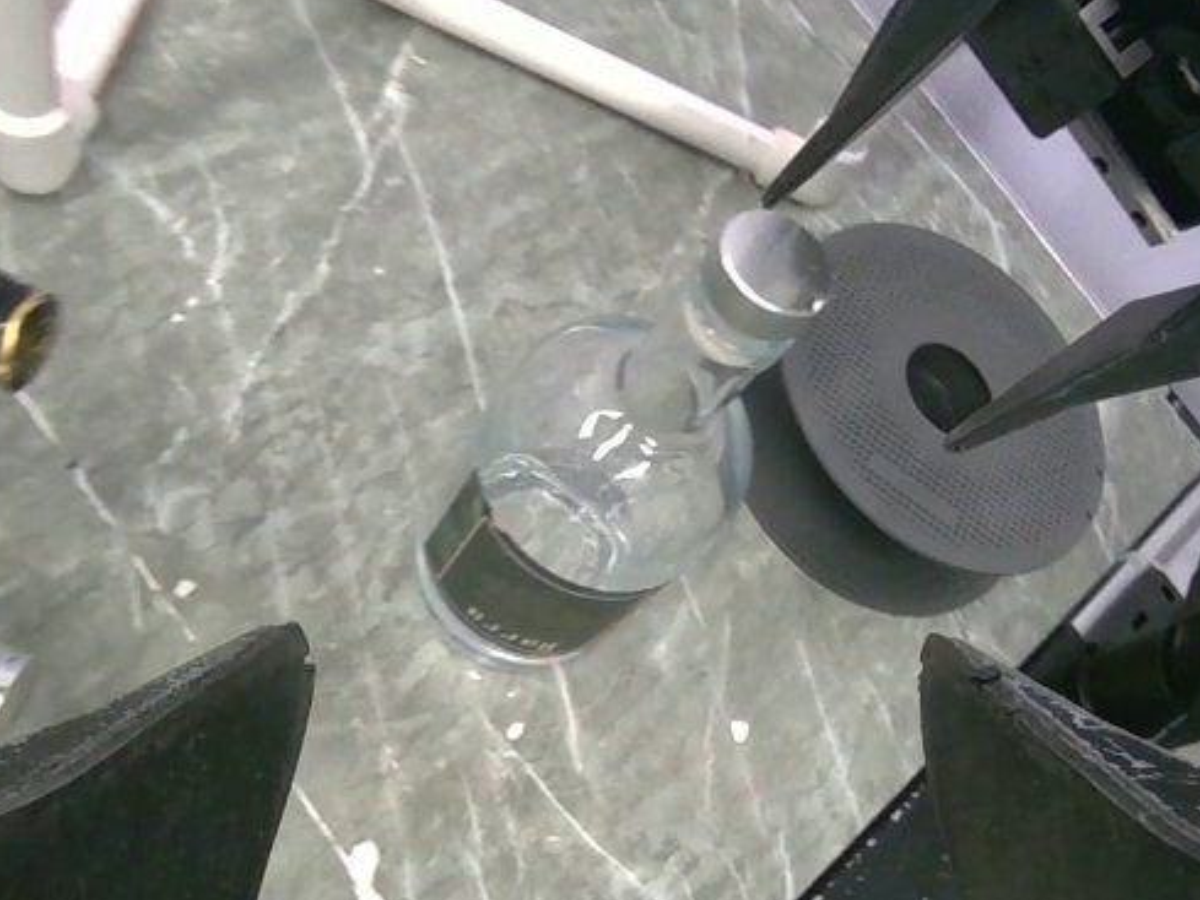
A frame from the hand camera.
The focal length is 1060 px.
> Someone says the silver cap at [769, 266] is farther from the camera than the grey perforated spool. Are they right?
No.
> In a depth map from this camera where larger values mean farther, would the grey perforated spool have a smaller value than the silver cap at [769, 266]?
No.
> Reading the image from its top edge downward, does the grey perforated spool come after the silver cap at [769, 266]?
Yes.
